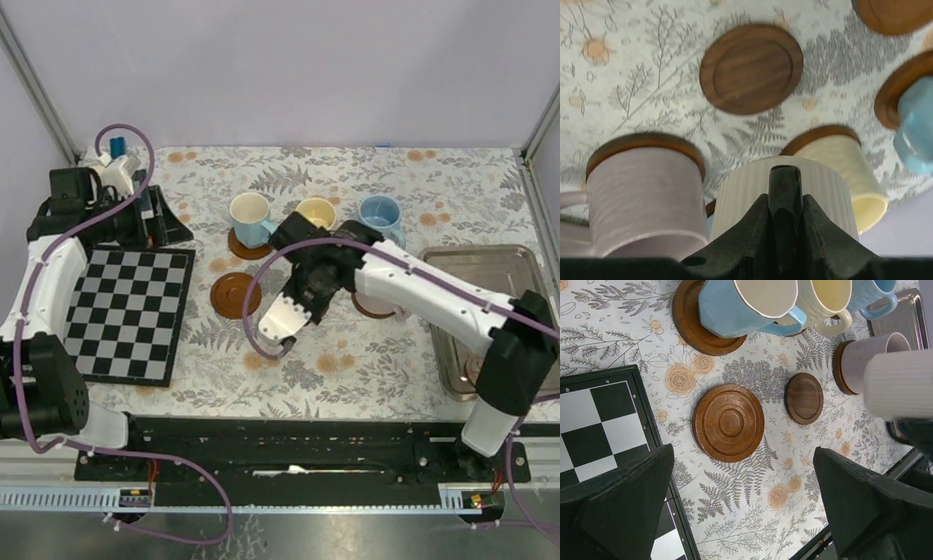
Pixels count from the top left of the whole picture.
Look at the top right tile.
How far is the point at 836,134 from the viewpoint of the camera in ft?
1.18

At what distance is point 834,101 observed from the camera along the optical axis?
1.096ft

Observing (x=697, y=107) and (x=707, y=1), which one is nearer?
(x=707, y=1)

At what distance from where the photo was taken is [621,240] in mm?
242

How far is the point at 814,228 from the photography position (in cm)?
9.4

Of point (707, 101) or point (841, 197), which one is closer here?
point (841, 197)

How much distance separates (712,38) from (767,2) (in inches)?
1.93

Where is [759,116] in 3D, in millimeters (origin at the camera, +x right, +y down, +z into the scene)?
(13, -23, 323)

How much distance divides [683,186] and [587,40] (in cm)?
12.9

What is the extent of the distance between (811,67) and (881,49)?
7.2 cm

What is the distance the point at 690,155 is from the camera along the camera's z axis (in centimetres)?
31.9

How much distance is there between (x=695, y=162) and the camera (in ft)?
1.08

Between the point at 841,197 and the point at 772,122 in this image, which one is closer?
the point at 841,197

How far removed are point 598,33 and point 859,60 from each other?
0.717 ft

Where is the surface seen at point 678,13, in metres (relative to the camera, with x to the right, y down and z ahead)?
(-0.046, -0.087, 0.234)

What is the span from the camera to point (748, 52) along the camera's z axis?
261 millimetres

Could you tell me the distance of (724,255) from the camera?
0.249 ft
